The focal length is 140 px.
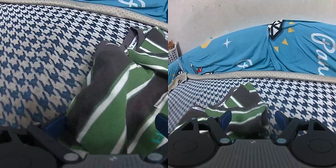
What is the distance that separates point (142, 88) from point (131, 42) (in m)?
0.114

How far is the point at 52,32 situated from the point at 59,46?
1.70 inches

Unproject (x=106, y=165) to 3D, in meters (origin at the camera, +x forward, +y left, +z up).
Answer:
(0.055, -0.008, -0.036)

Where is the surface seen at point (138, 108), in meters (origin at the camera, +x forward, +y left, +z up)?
(0.172, -0.070, -0.032)

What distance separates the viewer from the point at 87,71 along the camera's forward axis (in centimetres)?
21.4

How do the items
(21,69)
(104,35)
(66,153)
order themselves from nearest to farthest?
(66,153) < (21,69) < (104,35)

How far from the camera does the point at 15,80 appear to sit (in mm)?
191

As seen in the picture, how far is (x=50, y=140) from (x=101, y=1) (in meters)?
0.372

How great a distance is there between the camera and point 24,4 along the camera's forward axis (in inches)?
12.92

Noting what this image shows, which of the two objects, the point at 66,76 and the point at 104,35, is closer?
the point at 66,76

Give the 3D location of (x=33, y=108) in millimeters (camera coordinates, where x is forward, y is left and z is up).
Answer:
(168, 64, -29)

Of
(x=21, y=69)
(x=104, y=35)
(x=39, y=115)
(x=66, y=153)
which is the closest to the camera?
(x=66, y=153)

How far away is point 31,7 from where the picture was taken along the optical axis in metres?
0.321

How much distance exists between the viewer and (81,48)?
24.4cm

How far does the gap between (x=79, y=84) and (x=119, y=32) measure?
15.7 cm

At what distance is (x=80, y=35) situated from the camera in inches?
10.40

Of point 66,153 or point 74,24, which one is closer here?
point 66,153

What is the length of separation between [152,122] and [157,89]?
5.7cm

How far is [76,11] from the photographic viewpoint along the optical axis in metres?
0.324

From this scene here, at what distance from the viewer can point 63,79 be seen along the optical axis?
0.202m

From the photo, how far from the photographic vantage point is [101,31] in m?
0.279

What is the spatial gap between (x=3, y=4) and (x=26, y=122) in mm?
371

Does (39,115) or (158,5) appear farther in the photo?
(158,5)
